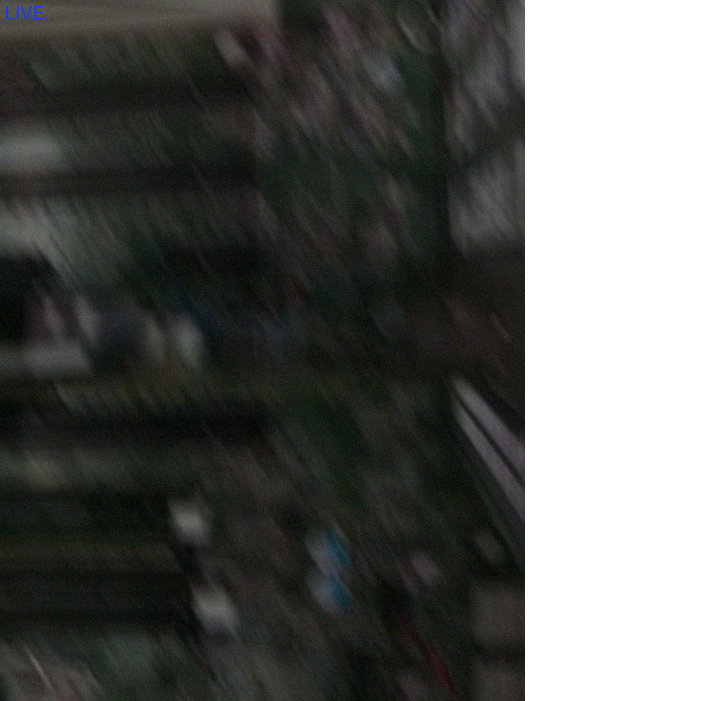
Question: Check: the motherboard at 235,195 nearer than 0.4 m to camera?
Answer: Yep

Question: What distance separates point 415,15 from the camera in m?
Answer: Approx. 0.194 m

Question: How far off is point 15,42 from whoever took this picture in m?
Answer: Approx. 0.199 m

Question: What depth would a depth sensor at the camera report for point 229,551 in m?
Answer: Approx. 0.197 m

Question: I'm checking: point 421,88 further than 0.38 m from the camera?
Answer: Nope

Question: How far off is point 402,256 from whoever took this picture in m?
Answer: Approx. 0.200 m

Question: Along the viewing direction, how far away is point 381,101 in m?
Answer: Approx. 0.197 m

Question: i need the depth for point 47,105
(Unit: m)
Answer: Approx. 0.203 m

